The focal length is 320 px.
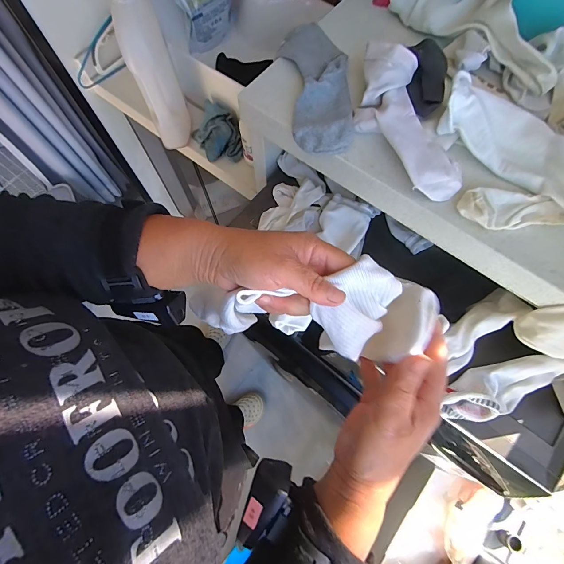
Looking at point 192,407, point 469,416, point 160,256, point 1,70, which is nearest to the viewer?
point 160,256

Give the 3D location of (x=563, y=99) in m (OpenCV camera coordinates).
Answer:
(0.354, -0.230, 0.404)

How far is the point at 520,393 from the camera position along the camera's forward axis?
1.404ft

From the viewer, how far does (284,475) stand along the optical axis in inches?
10.79

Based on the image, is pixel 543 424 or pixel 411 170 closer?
pixel 411 170

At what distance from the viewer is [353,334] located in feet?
0.852

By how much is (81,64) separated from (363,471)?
37.86 inches

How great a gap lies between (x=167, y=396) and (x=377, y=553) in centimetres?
71.0

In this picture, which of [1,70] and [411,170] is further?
[1,70]

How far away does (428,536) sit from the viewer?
0.692 metres

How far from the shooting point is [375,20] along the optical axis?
499 millimetres

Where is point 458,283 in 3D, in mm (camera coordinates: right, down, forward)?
(263, 2, 479)

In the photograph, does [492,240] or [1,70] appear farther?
[1,70]

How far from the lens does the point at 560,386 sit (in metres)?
0.431

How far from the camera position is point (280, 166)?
22.70 inches

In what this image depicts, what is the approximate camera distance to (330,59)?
43.1cm

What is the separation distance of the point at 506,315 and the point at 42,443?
0.487 meters

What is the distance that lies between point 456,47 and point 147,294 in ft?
1.622

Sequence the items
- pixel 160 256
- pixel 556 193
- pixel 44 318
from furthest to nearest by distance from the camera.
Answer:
pixel 556 193 → pixel 160 256 → pixel 44 318

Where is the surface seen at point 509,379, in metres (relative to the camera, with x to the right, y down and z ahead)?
(0.303, 0.130, 0.429)

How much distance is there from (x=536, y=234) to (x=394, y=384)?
277 mm

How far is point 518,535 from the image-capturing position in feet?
2.123

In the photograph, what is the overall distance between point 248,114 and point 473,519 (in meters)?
0.886
